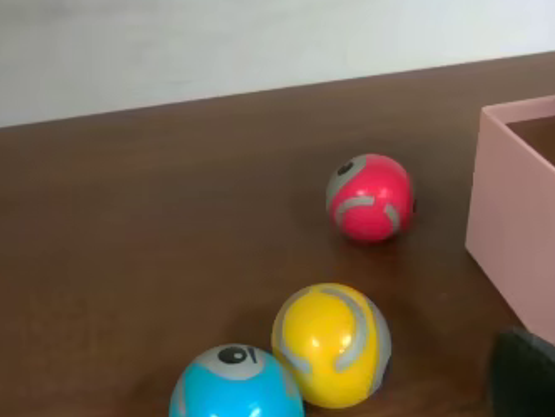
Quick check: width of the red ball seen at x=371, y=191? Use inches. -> About 2.2 in, judging by the image.
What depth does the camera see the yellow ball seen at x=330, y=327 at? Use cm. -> Maybe 25.1 cm.
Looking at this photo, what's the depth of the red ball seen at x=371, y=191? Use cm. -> 34.9 cm or so.
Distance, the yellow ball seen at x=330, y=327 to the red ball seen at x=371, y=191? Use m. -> About 0.123 m, straight-line.
